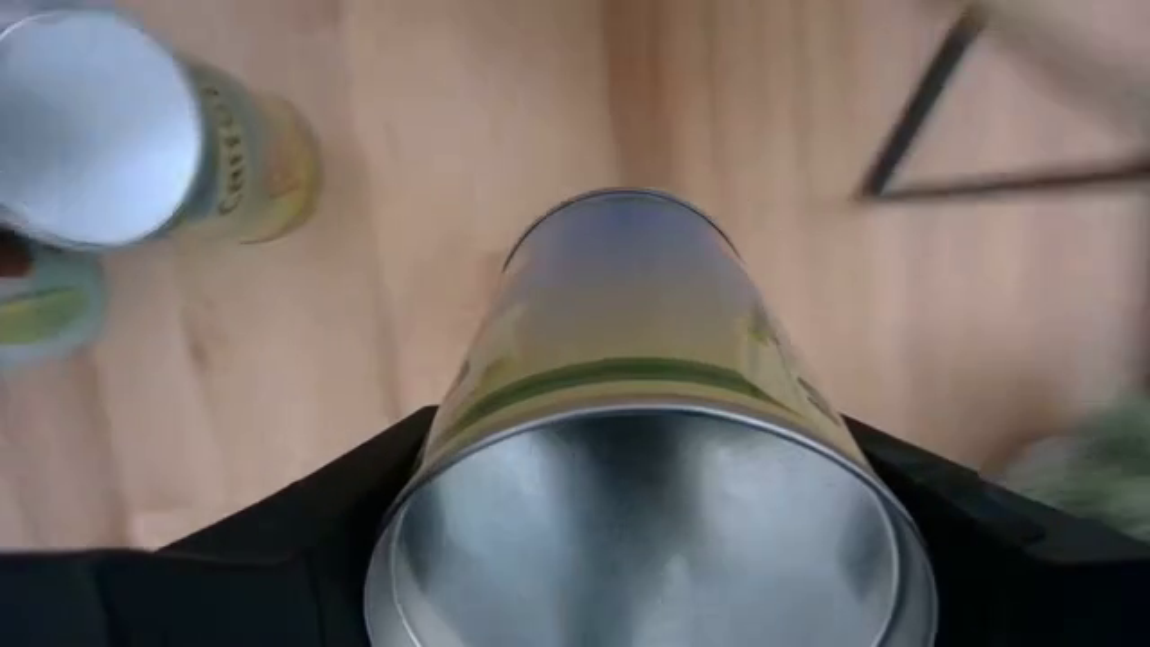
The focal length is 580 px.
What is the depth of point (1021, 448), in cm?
29.9
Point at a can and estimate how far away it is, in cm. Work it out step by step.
Pixel: (150, 151)
Edge pixels: (159, 44), (159, 234)
Apparent size = 234 - 44 = 190 px
Real size ≈ 5.2 cm
Depth = focal length × real size / apparent size = 580 × 5.2 / 190 = 15.9 cm
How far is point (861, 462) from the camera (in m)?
0.07
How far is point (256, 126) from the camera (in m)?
0.20
